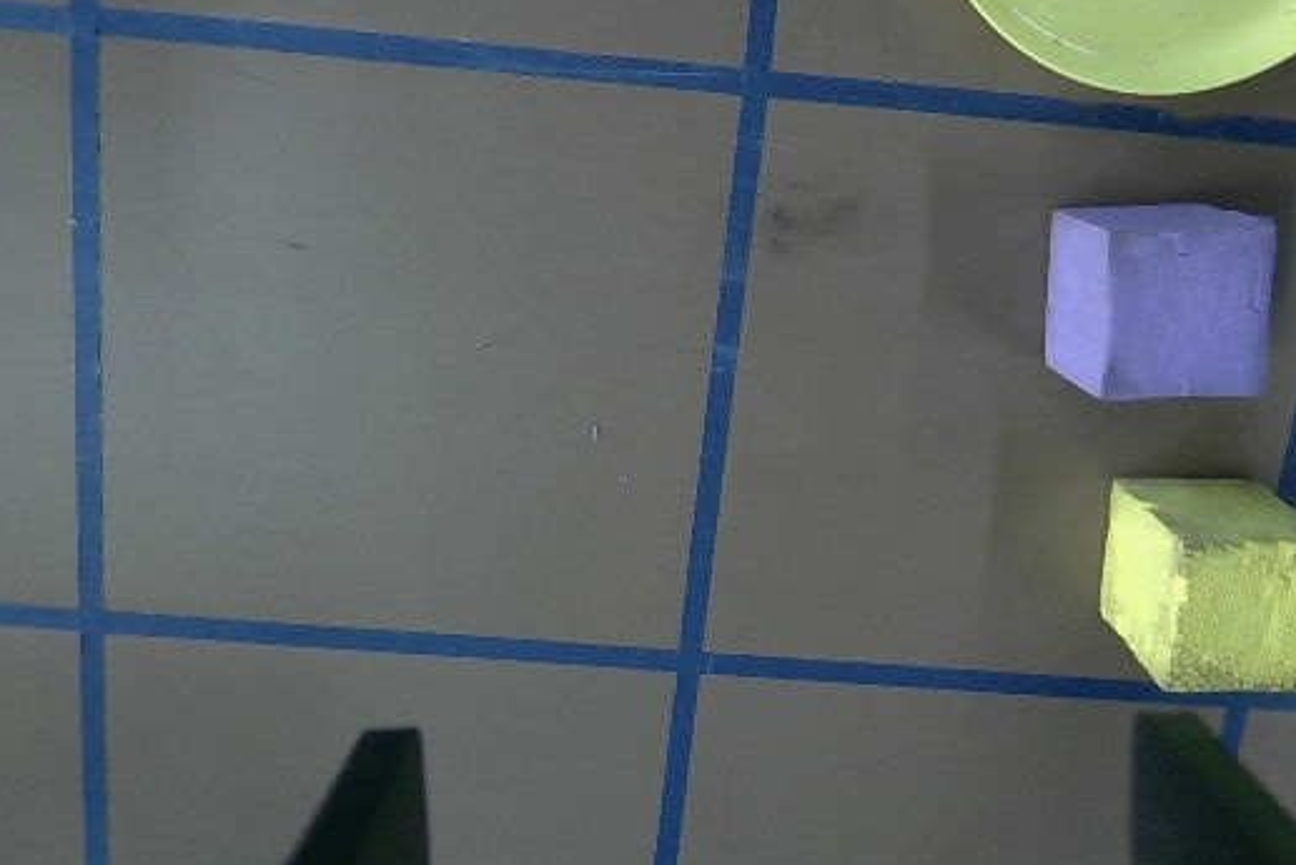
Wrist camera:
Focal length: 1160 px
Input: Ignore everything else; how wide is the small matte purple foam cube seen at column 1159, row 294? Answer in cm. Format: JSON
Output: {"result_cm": 7.5}
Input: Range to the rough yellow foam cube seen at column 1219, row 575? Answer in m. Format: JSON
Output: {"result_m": 0.417}
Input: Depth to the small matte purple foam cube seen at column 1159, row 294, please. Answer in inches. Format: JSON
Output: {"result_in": 15.6}
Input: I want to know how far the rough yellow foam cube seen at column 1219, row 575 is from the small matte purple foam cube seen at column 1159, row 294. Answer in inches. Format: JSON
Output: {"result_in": 4.2}
